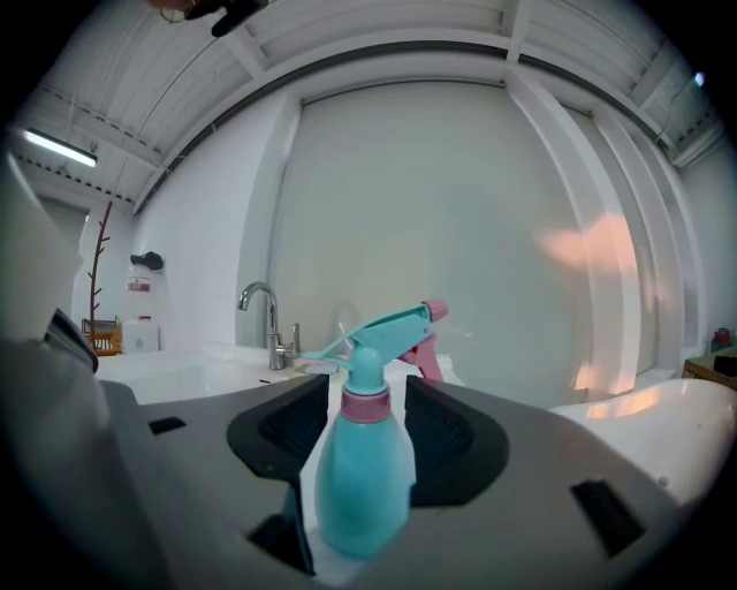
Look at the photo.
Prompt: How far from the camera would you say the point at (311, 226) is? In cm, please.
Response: 75.6

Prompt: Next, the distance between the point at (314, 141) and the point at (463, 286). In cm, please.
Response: 116.1

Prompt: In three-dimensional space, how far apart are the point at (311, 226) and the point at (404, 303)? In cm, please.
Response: 54.3

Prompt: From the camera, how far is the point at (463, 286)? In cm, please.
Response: 59.5

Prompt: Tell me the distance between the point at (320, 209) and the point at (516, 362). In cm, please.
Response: 105.4

